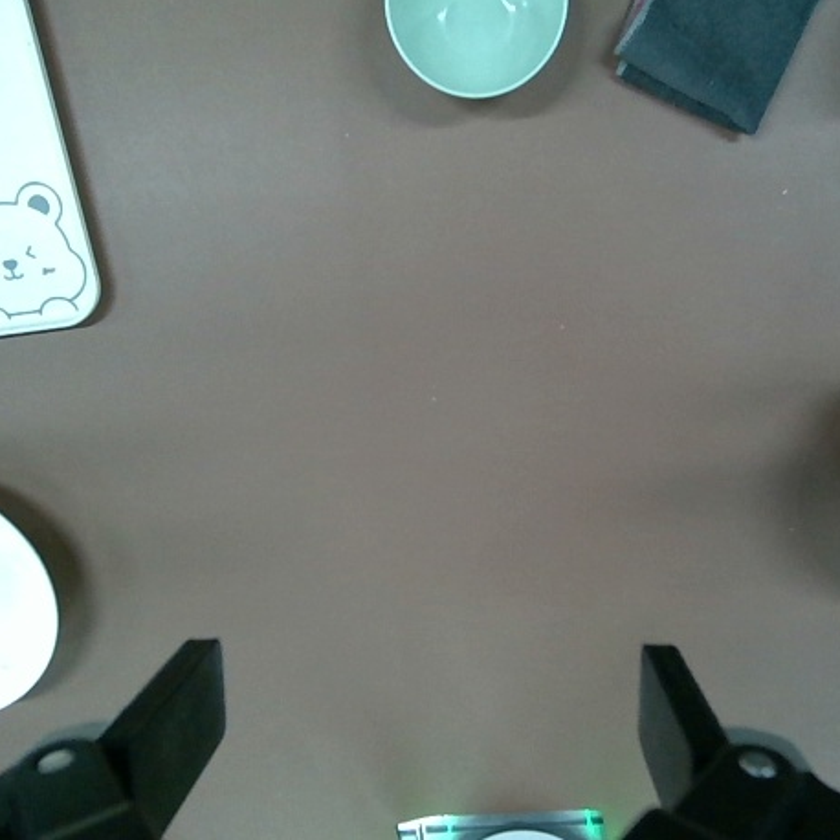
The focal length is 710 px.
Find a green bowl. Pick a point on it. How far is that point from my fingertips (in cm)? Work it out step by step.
Where the fingertips would meet: at (438, 661), depth ≈ 16.4 cm
Green bowl: at (474, 24), depth ≈ 49.9 cm
Ahead = object depth − fingertip depth = 49.9 − 16.4 = 33.5 cm
Right of the fingertips ≈ 0.3 cm
Down from the fingertips ≈ -32.7 cm
Straight-line distance = √(ahead² + right² + down²) = √(33.5² + 0.3² + (-32.7)²) = 46.8 cm
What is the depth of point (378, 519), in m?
0.599
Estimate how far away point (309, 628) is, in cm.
62.5
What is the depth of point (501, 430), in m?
0.578
